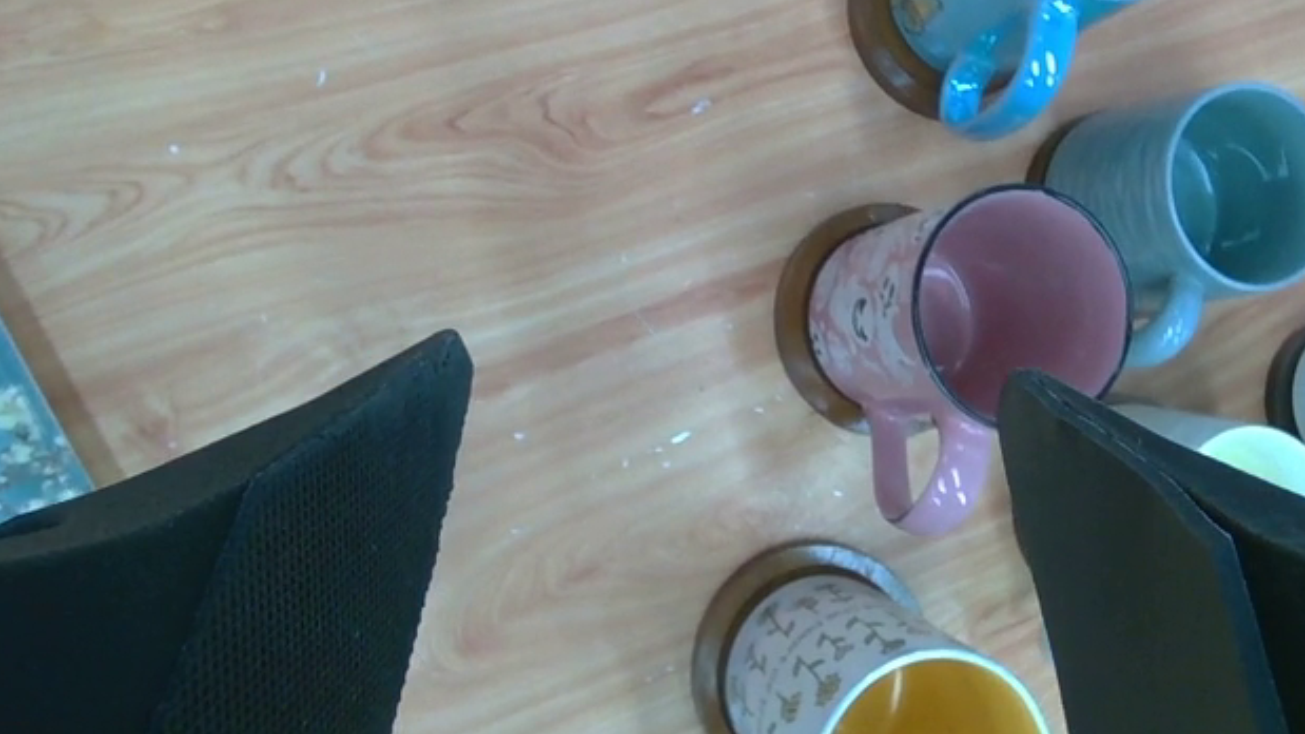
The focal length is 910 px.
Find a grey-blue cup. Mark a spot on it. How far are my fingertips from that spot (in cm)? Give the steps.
Where the fingertips would meet: pixel (732, 371), depth ≈ 14.9 cm
Grey-blue cup: pixel (1202, 174), depth ≈ 44.5 cm
Ahead = object depth − fingertip depth = 44.5 − 14.9 = 29.6 cm
Right of the fingertips ≈ 23.0 cm
Down from the fingertips ≈ -6.0 cm
Straight-line distance = √(ahead² + right² + down²) = √(29.6² + 23.0² + (-6.0)²) = 38.0 cm
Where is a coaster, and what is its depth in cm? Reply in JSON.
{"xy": [797, 559], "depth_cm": 40.7}
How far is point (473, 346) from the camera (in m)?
0.39
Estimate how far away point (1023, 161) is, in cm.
46.5
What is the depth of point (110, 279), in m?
0.36
